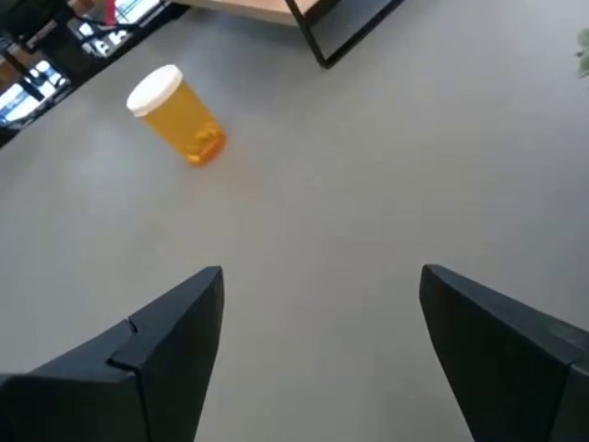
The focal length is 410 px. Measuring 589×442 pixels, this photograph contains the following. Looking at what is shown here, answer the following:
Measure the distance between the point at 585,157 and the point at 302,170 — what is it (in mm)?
146

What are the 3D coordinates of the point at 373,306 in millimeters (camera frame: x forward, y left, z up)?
(177, -34, -37)

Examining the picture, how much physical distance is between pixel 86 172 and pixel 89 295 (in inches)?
7.05

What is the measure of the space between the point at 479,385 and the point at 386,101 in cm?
20.5

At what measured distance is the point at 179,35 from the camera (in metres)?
0.541

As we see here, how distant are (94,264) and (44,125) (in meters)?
0.410

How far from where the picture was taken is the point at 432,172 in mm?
203

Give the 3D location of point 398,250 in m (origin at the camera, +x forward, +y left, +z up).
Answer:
(0.187, -0.048, -0.013)

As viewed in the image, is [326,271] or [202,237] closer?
[326,271]

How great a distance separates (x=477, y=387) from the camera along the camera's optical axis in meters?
0.081

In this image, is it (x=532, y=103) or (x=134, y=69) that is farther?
(x=134, y=69)

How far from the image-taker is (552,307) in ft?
0.466

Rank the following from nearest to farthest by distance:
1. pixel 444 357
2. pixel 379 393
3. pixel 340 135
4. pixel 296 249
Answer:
pixel 444 357 < pixel 379 393 < pixel 296 249 < pixel 340 135

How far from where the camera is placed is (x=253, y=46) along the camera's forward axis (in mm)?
398

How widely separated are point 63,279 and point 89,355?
29.9cm

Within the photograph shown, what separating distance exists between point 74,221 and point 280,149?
0.216 m

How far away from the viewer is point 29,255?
37.4 cm

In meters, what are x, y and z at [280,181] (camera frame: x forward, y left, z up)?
(0.259, 0.009, 0.025)

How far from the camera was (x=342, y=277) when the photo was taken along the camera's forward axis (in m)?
0.194

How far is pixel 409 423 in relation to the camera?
14.3 centimetres

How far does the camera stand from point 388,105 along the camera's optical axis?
0.251 m

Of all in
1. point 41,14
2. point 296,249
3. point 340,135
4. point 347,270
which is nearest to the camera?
point 347,270

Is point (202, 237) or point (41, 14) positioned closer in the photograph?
point (202, 237)
